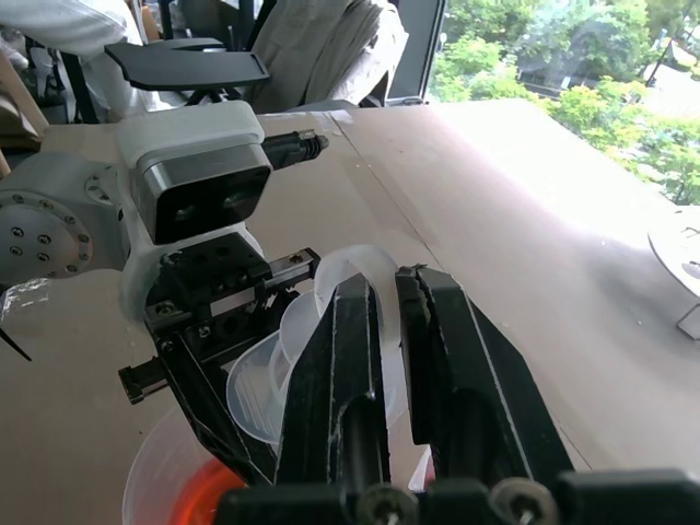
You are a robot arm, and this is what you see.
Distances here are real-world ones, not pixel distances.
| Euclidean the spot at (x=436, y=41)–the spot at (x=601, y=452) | 106.3 cm. |
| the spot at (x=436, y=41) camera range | 110.0 cm. |
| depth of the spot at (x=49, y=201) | 21.0 cm. |
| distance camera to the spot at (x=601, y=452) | 31.6 cm. |
